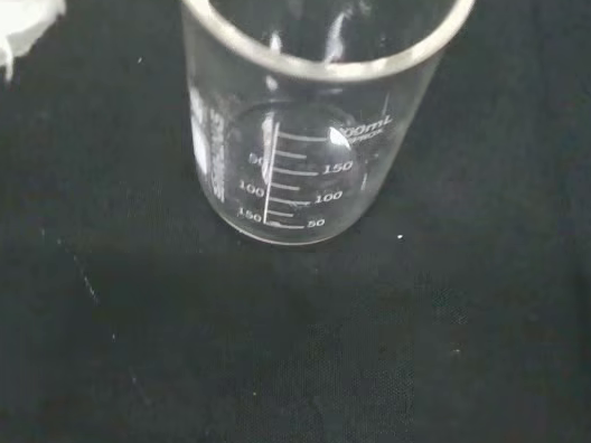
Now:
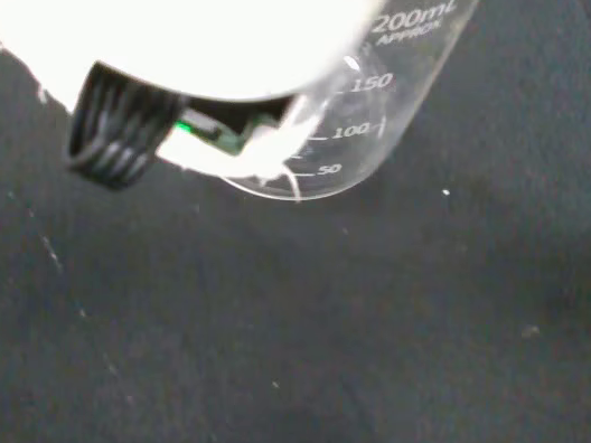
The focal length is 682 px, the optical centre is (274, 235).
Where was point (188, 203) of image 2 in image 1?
[194, 246]
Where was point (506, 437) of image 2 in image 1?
[426, 438]
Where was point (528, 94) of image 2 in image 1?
[480, 147]
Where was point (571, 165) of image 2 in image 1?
[507, 212]
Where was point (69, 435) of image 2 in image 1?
[104, 429]
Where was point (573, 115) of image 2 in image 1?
[516, 167]
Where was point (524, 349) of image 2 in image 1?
[448, 369]
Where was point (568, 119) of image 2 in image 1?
[511, 170]
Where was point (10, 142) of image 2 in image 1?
[57, 195]
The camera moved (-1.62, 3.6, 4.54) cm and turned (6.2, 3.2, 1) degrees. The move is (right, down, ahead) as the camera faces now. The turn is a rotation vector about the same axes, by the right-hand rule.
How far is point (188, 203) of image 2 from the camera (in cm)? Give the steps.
Match in image 1: (194, 246)
Lens distortion: small
With the camera's turn undone = (194, 246) rotated by (-6.2, -3.2, -1) degrees = (155, 322)
Parallax in y = 322 - 203 = 119 px
Pixels from centre = 322 - 235 = 87 px
Depth = (focal length * move down - pixels from centre * move ahead) / parallax = (682 * 3.6 - 87 * 4.54) / 119 = (2455.2 - 394.98) / 119 = 2060.22 / 119 = 17.3 cm
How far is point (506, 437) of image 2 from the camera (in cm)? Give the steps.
Match in image 1: (426, 438)
Lens distortion: small
With the camera's turn undone = (426, 438) rotated by (-6.2, -3.2, -1) degrees = (396, 516)
Parallax in x = 396 - 506 = -110 px
Pixels from centre = 396 - 274 = 122 px
Depth = (focal length * move right - pixels from centre * move ahead) / parallax = (682 * (-1.62) - 122 * 4.54) / (-110) = (-1104.84 - 553.88) / (-110) = -1658.72 / (-110) = 15.1 cm
